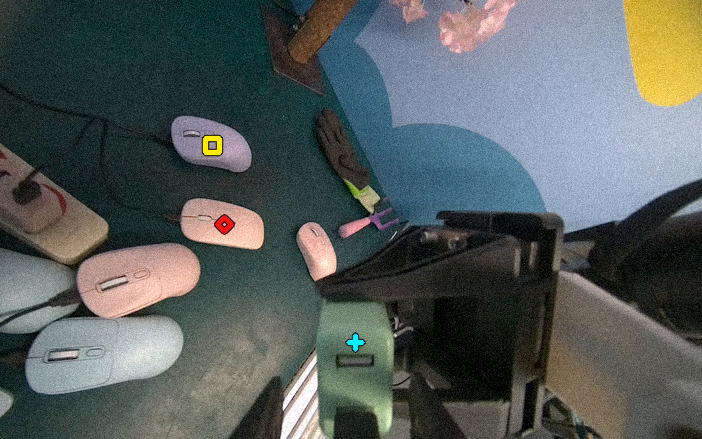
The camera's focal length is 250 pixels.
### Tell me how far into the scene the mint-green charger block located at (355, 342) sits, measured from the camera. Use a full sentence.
The photo places the mint-green charger block located at (355, 342) at a depth of 0.084 metres.

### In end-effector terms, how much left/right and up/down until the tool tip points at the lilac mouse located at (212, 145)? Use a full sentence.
Centering the claw on the lilac mouse located at (212, 145) means moving it 0.180 metres left and 0.043 metres up.

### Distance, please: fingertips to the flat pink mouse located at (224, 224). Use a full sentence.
Right now, the flat pink mouse located at (224, 224) is 0.290 metres from the gripper tips.

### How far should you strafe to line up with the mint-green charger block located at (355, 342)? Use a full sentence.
The arm's lateral step to align the jaws with the mint-green charger block located at (355, 342) is 0.003 metres right.

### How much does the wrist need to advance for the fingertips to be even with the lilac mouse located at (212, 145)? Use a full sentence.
The approach depth from the fingertips to the lilac mouse located at (212, 145) is about 0.285 metres.

